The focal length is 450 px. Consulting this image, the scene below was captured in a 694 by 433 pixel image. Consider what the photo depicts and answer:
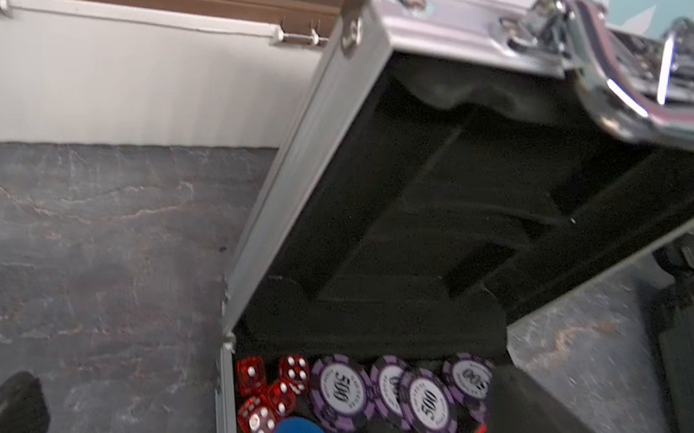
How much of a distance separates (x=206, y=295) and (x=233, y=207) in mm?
75

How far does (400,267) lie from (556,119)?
170 mm

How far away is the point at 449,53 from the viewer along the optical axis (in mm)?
121

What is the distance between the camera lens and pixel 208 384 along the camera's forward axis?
0.278 metres

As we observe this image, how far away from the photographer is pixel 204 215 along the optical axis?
0.337 meters

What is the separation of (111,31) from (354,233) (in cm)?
18.2

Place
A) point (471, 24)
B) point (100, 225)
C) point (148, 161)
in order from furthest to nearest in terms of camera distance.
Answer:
point (148, 161), point (100, 225), point (471, 24)

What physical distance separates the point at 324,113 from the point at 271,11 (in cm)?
15.9

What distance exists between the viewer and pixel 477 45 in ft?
0.411

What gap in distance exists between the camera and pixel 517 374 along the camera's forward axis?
0.101 meters

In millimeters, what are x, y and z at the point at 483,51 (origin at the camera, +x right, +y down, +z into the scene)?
(36, -42, 125)

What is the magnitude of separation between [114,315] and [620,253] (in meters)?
0.294

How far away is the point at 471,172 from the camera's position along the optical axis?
216 millimetres

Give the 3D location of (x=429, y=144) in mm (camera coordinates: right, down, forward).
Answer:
(31, -27, 181)

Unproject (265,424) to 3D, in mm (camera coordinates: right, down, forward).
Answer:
(-46, 103, 255)

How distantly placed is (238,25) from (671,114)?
8.69 inches

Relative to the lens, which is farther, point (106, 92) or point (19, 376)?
point (106, 92)

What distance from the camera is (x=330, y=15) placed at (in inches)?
11.66

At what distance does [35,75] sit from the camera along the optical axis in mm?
247

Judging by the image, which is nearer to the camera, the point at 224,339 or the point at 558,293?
the point at 224,339

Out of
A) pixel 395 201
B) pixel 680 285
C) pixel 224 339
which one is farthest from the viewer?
pixel 680 285

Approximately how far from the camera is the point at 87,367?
252mm

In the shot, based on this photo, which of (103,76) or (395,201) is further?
(103,76)
